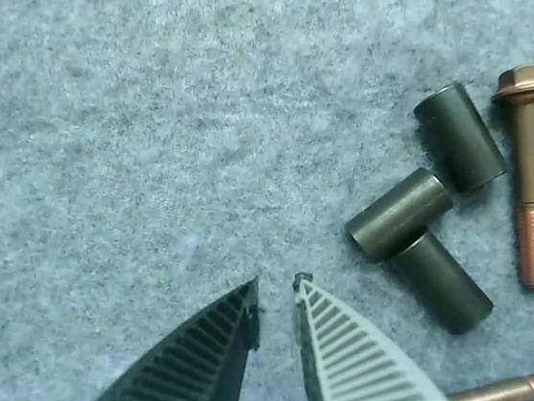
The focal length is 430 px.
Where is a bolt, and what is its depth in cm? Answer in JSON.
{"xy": [526, 172], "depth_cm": 14.7}
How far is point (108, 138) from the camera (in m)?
0.173
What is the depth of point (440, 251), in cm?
14.5
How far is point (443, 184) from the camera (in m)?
0.157
